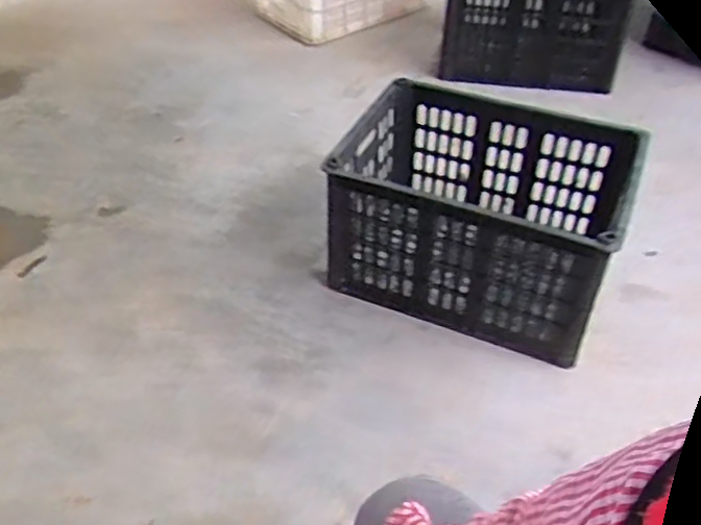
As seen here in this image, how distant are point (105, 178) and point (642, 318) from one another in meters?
1.22

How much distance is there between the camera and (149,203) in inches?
60.98

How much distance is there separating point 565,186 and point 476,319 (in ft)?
1.13

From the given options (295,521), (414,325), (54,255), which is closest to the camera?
(295,521)

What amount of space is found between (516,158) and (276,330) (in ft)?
1.91

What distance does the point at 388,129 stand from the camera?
1.35m

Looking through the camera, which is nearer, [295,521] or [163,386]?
[295,521]

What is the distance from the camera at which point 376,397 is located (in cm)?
113.3

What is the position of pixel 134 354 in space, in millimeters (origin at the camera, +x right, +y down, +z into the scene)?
(-387, 165, 1198)

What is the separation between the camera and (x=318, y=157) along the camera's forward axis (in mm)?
1617

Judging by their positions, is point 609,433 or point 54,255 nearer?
point 609,433

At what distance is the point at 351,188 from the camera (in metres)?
1.12

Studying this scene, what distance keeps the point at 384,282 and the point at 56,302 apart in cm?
64.9

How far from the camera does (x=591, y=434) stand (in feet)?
3.51

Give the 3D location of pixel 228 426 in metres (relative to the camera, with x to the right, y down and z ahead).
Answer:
(-0.198, 0.268, 1.093)

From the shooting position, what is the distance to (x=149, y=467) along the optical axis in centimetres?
102.4

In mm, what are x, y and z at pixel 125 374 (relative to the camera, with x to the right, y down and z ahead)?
(-386, 192, 1151)

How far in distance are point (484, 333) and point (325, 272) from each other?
339 millimetres

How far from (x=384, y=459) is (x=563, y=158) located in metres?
0.67

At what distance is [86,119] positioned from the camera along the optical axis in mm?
1814

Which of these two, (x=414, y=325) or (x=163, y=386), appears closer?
(x=163, y=386)

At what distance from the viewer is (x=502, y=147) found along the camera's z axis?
133.5cm

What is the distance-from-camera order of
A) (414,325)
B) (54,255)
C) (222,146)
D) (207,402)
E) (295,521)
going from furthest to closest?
(222,146), (54,255), (414,325), (207,402), (295,521)
